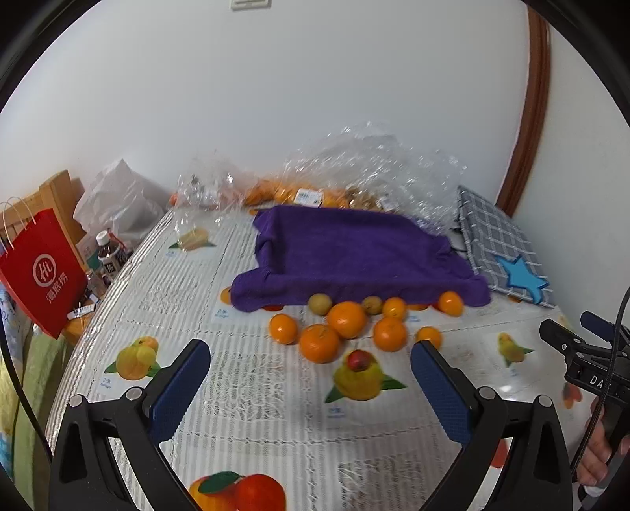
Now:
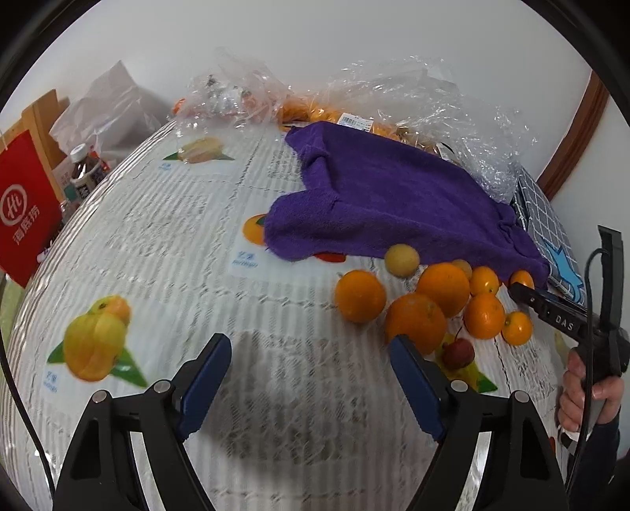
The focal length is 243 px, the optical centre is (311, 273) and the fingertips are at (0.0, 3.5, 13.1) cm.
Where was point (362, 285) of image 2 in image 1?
[281, 323]
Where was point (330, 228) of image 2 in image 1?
[268, 291]
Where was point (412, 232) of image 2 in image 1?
[322, 285]
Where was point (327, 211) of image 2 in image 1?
[263, 281]
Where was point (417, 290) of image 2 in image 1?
[326, 322]
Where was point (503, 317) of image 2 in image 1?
[405, 333]
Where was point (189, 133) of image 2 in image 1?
[183, 227]
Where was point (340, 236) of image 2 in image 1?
[277, 294]
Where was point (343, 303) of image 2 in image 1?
[273, 334]
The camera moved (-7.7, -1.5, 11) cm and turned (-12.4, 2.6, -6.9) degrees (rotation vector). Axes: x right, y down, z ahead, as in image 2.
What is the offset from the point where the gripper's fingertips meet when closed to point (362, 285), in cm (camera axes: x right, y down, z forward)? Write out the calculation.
Match in image 1: (281, 323)
Lens distortion: small
Without the rotation = (281, 323) rotated by (12.4, -2.6, 6.9) degrees = (268, 265)
Disparity in x = 268 - 362 = -94 px
Pixels from centre = 268 - 311 = -43 px
Depth = (focal length * move right - pixels from centre * move ahead) / disparity = (243 * (-7.7) - (-43) * 11) / (-94) = (-1871.1 - (-473)) / (-94) = -1398.1 / (-94) = 14.9 cm
Right of the camera = (x - centre x) * depth / focal length = (362 - 311) * 14.9 / 243 = 3.1 cm
Down from the camera = (y - centre y) * depth / focal length = (285 - 273) * 14.9 / 243 = 0.7 cm
From the fingertips = (right, down, depth) - fingertips = (3.1, 0.7, 14.9) - (0.0, 3.5, 13.1) = (3.1, -2.8, 1.8) cm
Would closing now pinch that exact spot? no
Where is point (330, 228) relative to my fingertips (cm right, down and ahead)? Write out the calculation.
Match in image 1: (268, 291)
Lens distortion: small
Without the rotation = (268, 291) rotated by (12.4, -2.6, 6.9) degrees = (257, 232)
Disparity in x = 257 - 330 = -73 px
Pixels from centre = 257 - 311 = -54 px
Depth = (focal length * move right - pixels from centre * move ahead) / disparity = (243 * (-7.7) - (-54) * 11) / (-73) = (-1871.1 - (-594)) / (-73) = -1277.1 / (-73) = 17.5 cm
Right of the camera = (x - centre x) * depth / focal length = (330 - 311) * 17.5 / 243 = 1.4 cm
Down from the camera = (y - centre y) * depth / focal length = (228 - 273) * 17.5 / 243 = -3.2 cm
From the fingertips = (right, down, depth) - fingertips = (1.4, -3.2, 17.5) - (0.0, 3.5, 13.1) = (1.4, -6.7, 4.4) cm
Would closing now pinch that exact spot? no
